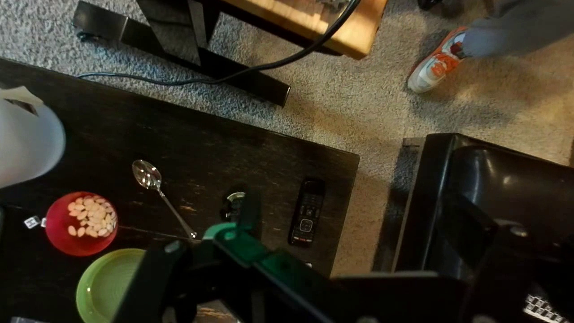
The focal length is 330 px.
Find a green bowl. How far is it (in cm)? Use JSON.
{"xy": [105, 283], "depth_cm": 66.0}
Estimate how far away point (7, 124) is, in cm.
43.8
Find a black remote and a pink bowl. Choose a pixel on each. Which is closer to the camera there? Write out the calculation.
Black remote: at (307, 212), depth ≈ 71.5 cm
Pink bowl: at (58, 229), depth ≈ 62.6 cm
Depths: 62.6 < 71.5
Answer: pink bowl
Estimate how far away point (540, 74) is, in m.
1.34
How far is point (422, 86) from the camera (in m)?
1.19
